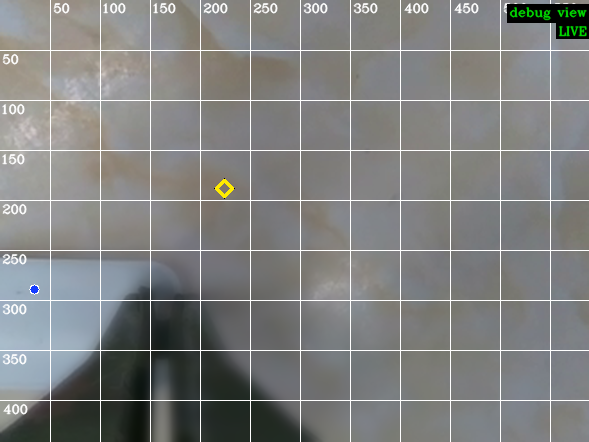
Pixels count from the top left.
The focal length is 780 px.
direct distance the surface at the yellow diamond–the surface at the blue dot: 4.2cm
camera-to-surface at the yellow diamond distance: 14.7cm
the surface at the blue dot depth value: 14.6cm
